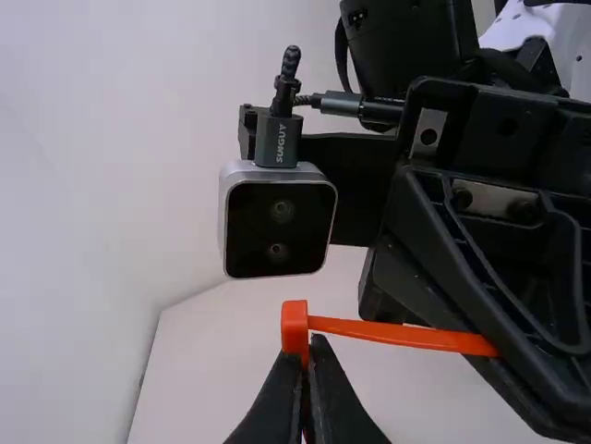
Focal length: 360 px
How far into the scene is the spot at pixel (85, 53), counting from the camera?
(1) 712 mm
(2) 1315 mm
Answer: 1
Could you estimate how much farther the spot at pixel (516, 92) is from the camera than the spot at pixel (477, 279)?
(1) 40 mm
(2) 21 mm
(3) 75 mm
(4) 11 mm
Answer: 1
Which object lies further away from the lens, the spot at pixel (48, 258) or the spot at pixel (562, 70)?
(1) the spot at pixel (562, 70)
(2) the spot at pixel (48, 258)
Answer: 2
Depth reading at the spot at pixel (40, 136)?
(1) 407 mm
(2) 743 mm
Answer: 2
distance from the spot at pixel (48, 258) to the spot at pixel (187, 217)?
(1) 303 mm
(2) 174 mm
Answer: 1
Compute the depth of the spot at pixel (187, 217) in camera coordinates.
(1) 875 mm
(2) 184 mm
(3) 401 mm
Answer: 1
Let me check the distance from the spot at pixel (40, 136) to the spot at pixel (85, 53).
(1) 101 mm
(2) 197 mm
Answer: 2
